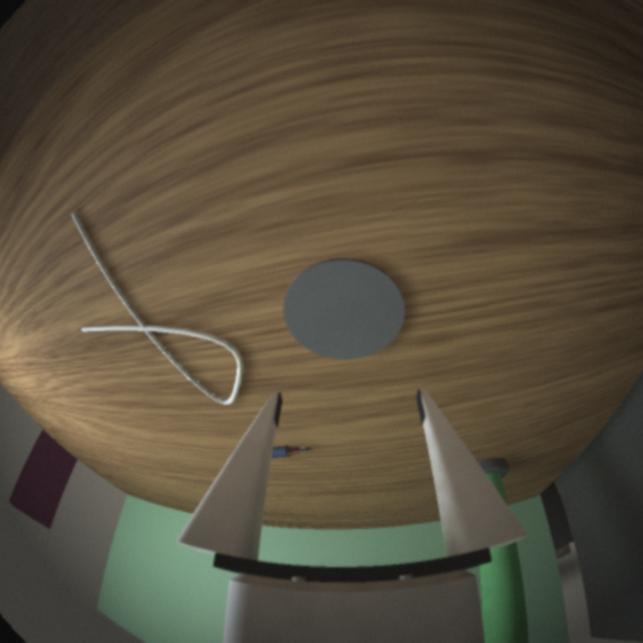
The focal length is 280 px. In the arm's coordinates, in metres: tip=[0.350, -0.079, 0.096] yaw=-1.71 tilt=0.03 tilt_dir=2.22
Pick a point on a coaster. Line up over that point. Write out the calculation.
Coaster: at (343, 308)
Where the gripper would land: (350, 313)
Error right in the image ~ -0.005 m
Error up in the image ~ 0.004 m
Image right, in the arm's axes = (cos(yaw), sin(yaw)) = (cos(-1.71), sin(-1.71)) = (-0.139, -0.990)
Image up, in the arm's axes = (-sin(yaw), cos(yaw)) = (0.990, -0.139)
Move = error right * image right + error up * image up = -0.005 * (-0.139, -0.990) + 0.004 * (0.990, -0.139) = (0.005, 0.004) m
Goal = tip + move = (0.350, -0.079) + (0.005, 0.004) = (0.355, -0.075) m
Length of the move = sqrt(0.005**2 + 0.004**2) = 0.006 m
Lined up already (within 0.02 m)? 0.006 < 0.02, so yes
